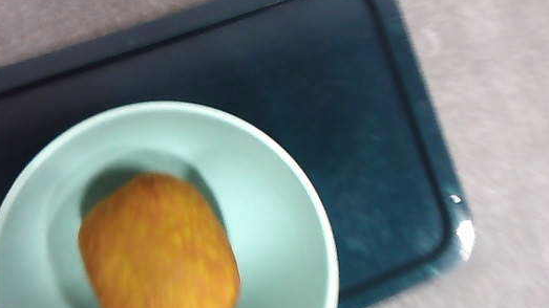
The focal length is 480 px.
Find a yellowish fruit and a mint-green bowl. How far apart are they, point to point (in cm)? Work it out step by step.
Yellowish fruit: pixel (160, 264), depth ≈ 17.6 cm
Mint-green bowl: pixel (291, 204), depth ≈ 19.0 cm
Offset across the image ≈ 5.5 cm
Depth offset = 19.0 − 17.6 = 1.4 cm
Total distance = √(offset across the image² + depth offset²) = √(5.5² + 1.4²) = 5.7 cm
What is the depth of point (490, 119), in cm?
25.7
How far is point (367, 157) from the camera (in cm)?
24.1
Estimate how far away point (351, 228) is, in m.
0.240
